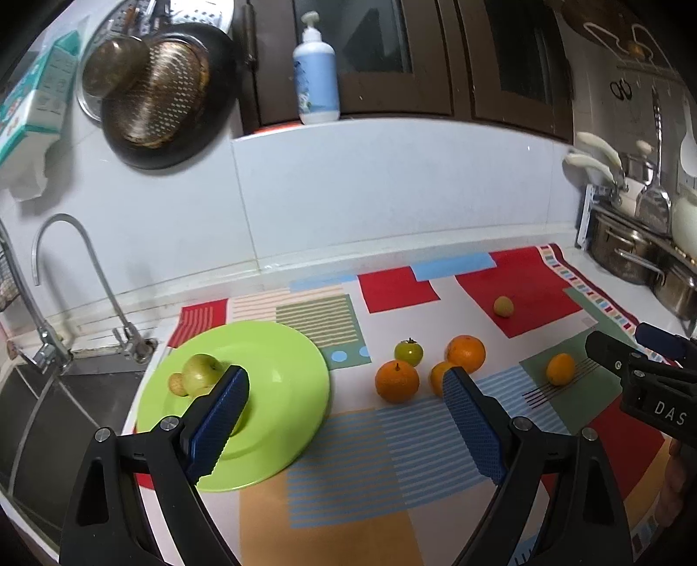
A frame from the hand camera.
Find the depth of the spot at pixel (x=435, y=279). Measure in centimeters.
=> 40.6 cm.
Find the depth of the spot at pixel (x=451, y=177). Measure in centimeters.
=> 38.3 cm.
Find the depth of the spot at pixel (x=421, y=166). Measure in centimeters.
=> 36.7 cm.
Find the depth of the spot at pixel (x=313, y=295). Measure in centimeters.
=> 39.6 cm.
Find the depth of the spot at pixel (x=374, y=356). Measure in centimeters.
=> 29.2 cm.
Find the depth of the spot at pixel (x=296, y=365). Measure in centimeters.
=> 27.4 cm.
